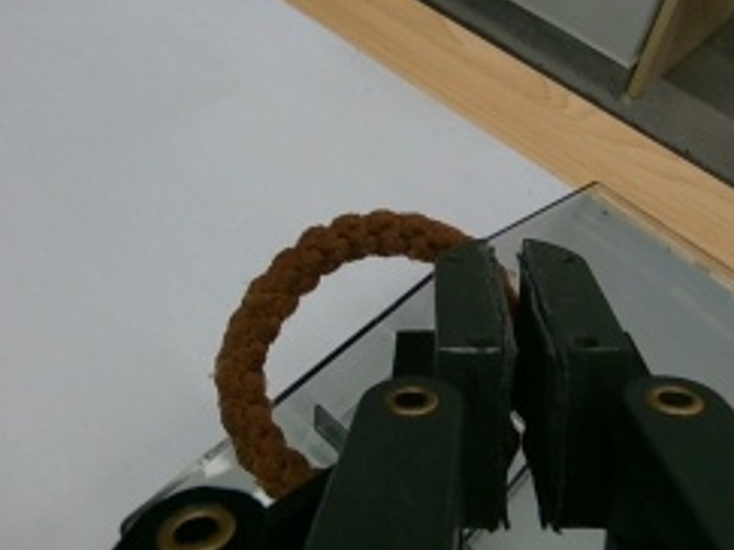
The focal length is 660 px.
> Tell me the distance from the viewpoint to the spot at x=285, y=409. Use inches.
In this image, the depth of the spot at x=285, y=409 is roughly 7.6 inches.
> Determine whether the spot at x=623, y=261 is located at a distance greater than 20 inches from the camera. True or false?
False
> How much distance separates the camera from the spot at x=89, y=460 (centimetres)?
The spot at x=89, y=460 has a depth from the camera of 22.2 centimetres.
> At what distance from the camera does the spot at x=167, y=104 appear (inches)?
Measured from the camera, the spot at x=167, y=104 is 13.0 inches away.
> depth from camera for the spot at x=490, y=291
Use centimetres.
The spot at x=490, y=291 has a depth from the camera of 9.1 centimetres.
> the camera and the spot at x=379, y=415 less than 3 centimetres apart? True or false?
False
